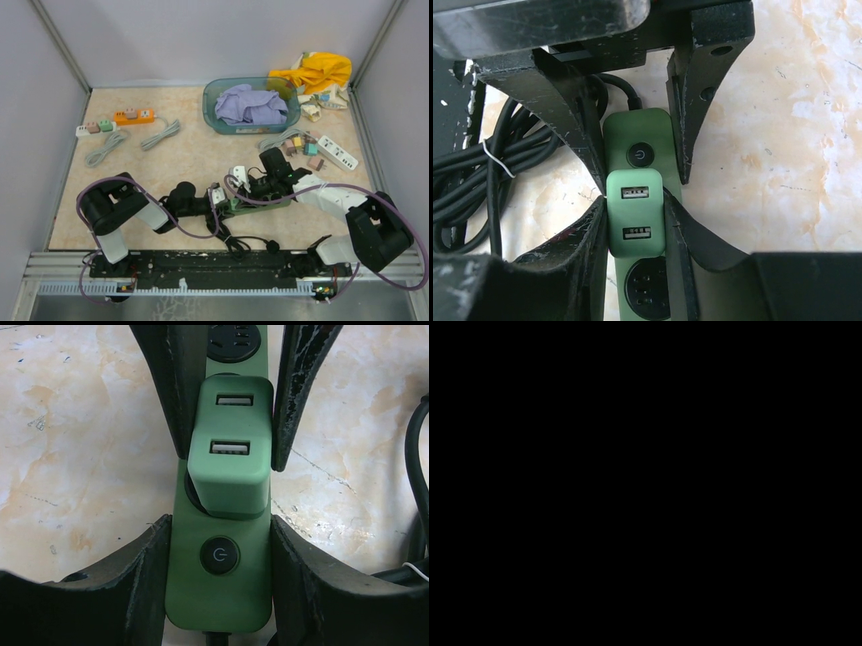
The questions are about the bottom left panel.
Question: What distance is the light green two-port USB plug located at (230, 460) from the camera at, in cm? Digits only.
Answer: 8.7

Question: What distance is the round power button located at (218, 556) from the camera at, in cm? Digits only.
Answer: 12.1

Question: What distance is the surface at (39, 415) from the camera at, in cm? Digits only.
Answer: 19.6

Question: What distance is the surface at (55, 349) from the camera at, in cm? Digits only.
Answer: 21.9

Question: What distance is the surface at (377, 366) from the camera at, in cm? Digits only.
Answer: 20.6

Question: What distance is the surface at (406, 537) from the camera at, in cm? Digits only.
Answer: 15.9

